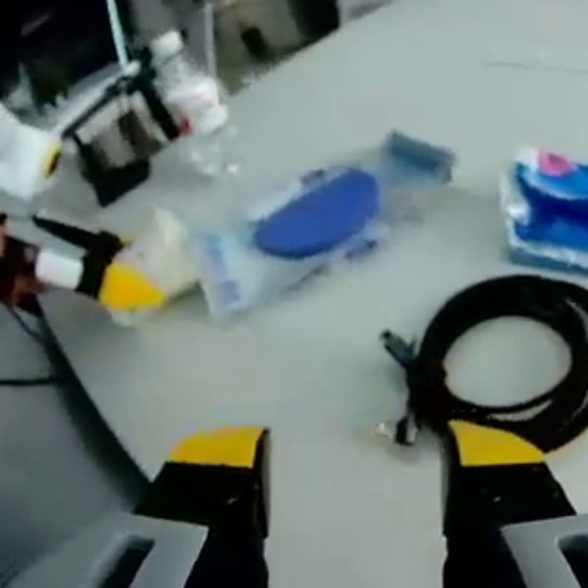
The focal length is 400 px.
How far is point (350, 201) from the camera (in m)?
0.32
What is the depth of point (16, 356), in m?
0.30
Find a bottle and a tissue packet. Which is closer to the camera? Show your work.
Bottle: at (191, 93), depth ≈ 37.1 cm
Tissue packet: at (244, 276), depth ≈ 29.2 cm
Compare the depths: 29.2 < 37.1
Closer: tissue packet
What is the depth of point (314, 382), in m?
0.22
